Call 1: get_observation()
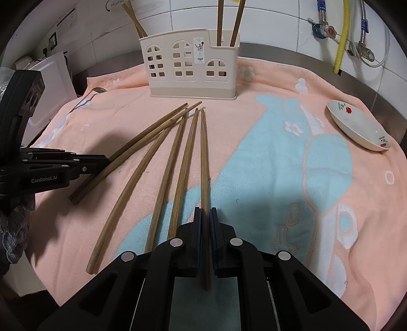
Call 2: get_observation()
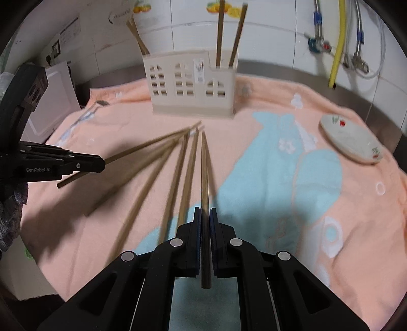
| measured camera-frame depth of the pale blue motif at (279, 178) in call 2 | 19.1 centimeters |
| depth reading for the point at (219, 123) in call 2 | 29.3 centimeters |
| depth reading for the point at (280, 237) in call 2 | 13.5 centimeters |
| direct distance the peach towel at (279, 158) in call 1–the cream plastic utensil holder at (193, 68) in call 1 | 21.7 centimeters |
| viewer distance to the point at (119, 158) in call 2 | 23.2 centimeters |
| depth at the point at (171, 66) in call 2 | 24.7 centimeters |
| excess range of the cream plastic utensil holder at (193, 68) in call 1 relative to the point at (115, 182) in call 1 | 8.5 centimeters |
